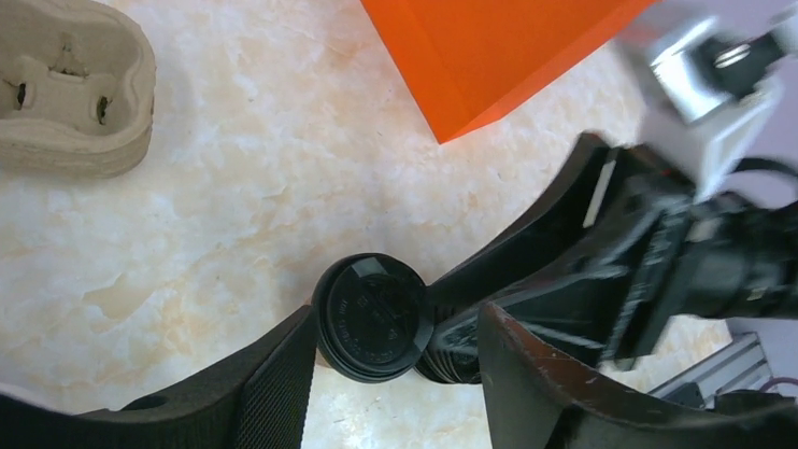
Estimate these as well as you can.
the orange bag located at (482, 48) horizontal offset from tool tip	Right: 0.077 m
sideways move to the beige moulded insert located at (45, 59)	Left: 0.232 m
